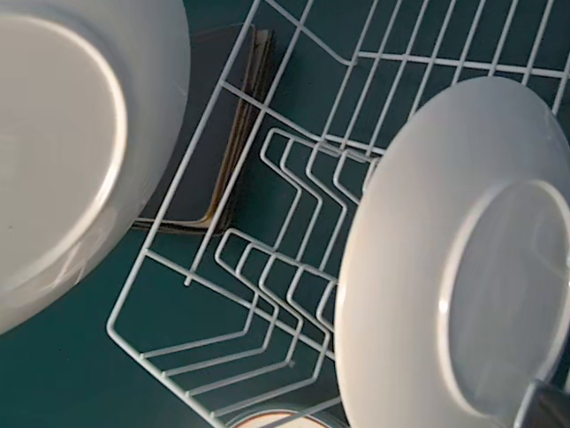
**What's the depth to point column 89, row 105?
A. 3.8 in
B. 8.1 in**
B

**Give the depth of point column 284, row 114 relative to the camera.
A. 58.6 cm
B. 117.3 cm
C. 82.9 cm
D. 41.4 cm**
A

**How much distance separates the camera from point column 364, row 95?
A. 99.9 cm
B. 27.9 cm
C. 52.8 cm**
C

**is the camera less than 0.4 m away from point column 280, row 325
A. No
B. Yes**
A

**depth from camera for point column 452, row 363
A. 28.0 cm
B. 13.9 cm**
A

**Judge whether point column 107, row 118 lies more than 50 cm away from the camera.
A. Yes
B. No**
B

